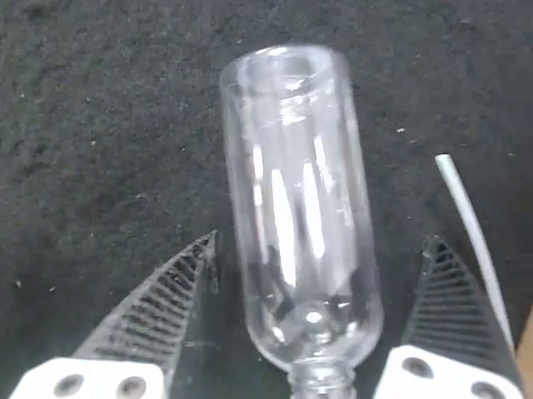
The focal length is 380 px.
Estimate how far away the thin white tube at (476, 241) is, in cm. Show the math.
Physical span ≈ 6.8 cm
Edges: (442, 154), (512, 333)
Apparent span = √((512 - 442)² + (333 - 154)²) = 192 px
Depth = focal length × physical span / apparent span = 380 × 6.8 / 192 = 13.5 cm
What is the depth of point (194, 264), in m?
0.125
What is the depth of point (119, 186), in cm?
14.5
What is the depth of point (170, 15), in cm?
15.2
